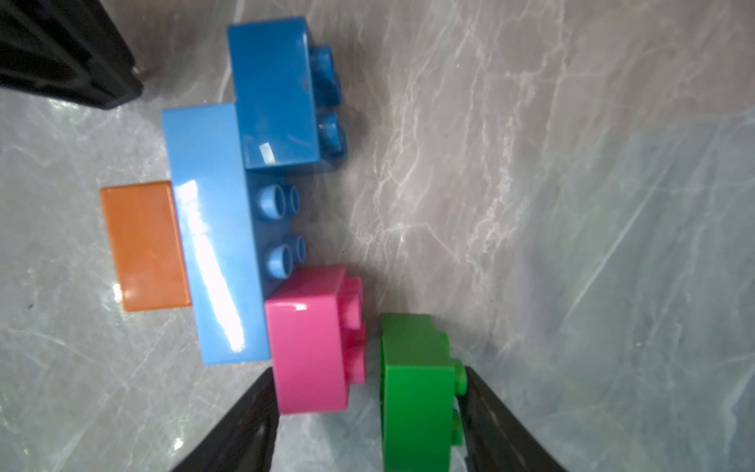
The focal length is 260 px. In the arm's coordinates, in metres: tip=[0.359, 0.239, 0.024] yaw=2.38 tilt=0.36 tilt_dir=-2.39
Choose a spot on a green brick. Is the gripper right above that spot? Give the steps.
Green brick: at (414, 388)
Going straight down, the gripper lands at: (371, 381)
Error right in the image ≈ 0.012 m
Error up in the image ≈ 0.012 m (measured in the arm's xy plane; from this camera angle, the point appears below the landing spot)
Image right, in the arm's axes = (cos(yaw), sin(yaw)) = (cos(2.38), sin(2.38)) = (-0.724, 0.690)
Image up, in the arm's axes = (-sin(yaw), cos(yaw)) = (-0.690, -0.724)
Move = error right · image right + error up · image up = 0.012 · (-0.724, 0.690) + 0.012 · (-0.690, -0.724) = (-0.017, 0.000) m
New position = tip + move = (0.359, 0.239) + (-0.017, 0.000) = (0.342, 0.239) m
Distance to move = √((-0.017)² + 0.000²) = 0.017 m
Lined up (within 0.02 m)? 0.017 < 0.02, so yes
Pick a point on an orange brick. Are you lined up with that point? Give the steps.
Orange brick: at (144, 245)
Going straight down, the gripper lands at: (371, 381)
Error right in the image ≈ -0.060 m
Error up in the image ≈ 0.049 m
Image right, in the arm's axes = (cos(yaw), sin(yaw)) = (cos(2.38), sin(2.38)) = (-0.724, 0.690)
Image up, in the arm's axes = (-sin(yaw), cos(yaw)) = (-0.690, -0.724)
Move = error right · image right + error up · image up = -0.060 · (-0.724, 0.690) + 0.049 · (-0.690, -0.724) = (0.010, -0.077) m
New position = tip + move = (0.359, 0.239) + (0.010, -0.077) = (0.369, 0.162) m
Distance to move = √(0.010² + (-0.077)²) = 0.078 m
Lined up (within 0.02 m)? 0.078 ≥ 0.02, so no
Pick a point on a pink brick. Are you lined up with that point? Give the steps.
Pink brick: at (310, 339)
Going straight down, the gripper lands at: (371, 381)
Error right in the image ≈ -0.016 m
Error up in the image ≈ 0.024 m
Image right, in the arm's axes = (cos(yaw), sin(yaw)) = (cos(2.38), sin(2.38)) = (-0.724, 0.690)
Image up, in the arm's axes = (-sin(yaw), cos(yaw)) = (-0.690, -0.724)
Move = error right · image right + error up · image up = -0.016 · (-0.724, 0.690) + 0.024 · (-0.690, -0.724) = (-0.005, -0.028) m
New position = tip + move = (0.359, 0.239) + (-0.005, -0.028) = (0.354, 0.211) m
Distance to move = √((-0.005)² + (-0.028)²) = 0.028 m
Lined up (within 0.02 m)? 0.028 ≥ 0.02, so no
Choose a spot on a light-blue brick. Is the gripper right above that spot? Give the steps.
Light-blue brick: at (212, 232)
Going straight down, the gripper lands at: (371, 381)
Error right in the image ≈ -0.041 m
Error up in the image ≈ 0.052 m
Image right, in the arm's axes = (cos(yaw), sin(yaw)) = (cos(2.38), sin(2.38)) = (-0.724, 0.690)
Image up, in the arm's axes = (-sin(yaw), cos(yaw)) = (-0.690, -0.724)
Move = error right · image right + error up · image up = -0.041 · (-0.724, 0.690) + 0.052 · (-0.690, -0.724) = (-0.006, -0.066) m
New position = tip + move = (0.359, 0.239) + (-0.006, -0.066) = (0.353, 0.173) m
Distance to move = √((-0.006)² + (-0.066)²) = 0.066 m
Lined up (within 0.02 m)? 0.066 ≥ 0.02, so no
